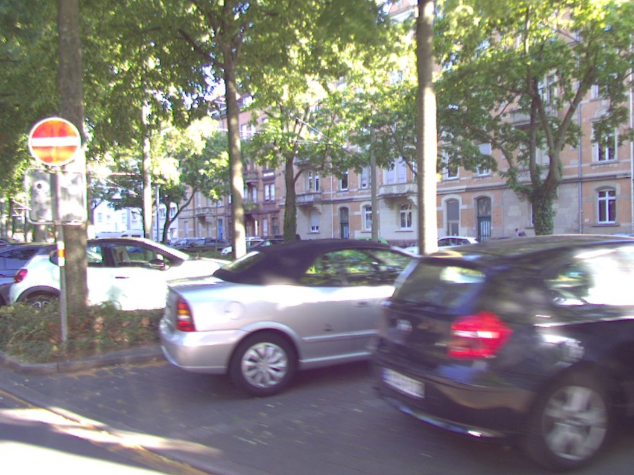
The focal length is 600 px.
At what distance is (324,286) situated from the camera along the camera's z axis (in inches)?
228

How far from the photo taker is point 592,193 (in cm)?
3573

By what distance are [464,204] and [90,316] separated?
3839 centimetres

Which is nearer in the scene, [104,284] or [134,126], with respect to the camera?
[104,284]

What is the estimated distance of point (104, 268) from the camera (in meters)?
10.3

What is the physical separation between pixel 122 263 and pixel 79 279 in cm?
350

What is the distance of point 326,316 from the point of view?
572cm

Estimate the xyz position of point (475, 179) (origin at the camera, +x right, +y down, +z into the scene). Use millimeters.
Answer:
(11441, -4037, 42848)

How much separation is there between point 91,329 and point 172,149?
43862 mm

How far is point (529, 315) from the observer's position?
4997 millimetres

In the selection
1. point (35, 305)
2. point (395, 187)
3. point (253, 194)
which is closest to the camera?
point (35, 305)

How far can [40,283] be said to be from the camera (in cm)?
1007

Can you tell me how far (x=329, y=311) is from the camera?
5.73m

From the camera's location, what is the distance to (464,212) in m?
43.7

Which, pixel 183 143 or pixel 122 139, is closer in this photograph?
pixel 122 139

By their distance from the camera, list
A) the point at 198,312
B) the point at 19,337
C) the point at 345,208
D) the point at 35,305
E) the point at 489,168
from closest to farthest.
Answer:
the point at 198,312 < the point at 19,337 < the point at 35,305 < the point at 489,168 < the point at 345,208

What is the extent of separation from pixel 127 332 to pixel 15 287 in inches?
135

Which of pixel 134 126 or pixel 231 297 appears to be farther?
pixel 134 126

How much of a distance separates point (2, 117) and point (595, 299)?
2337 cm

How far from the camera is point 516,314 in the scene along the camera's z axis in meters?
5.00

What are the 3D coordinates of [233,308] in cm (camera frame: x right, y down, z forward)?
(-74, 62, 548)

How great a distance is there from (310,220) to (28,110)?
38974 millimetres

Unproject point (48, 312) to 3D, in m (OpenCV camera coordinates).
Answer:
(-4.29, 1.18, 9.99)
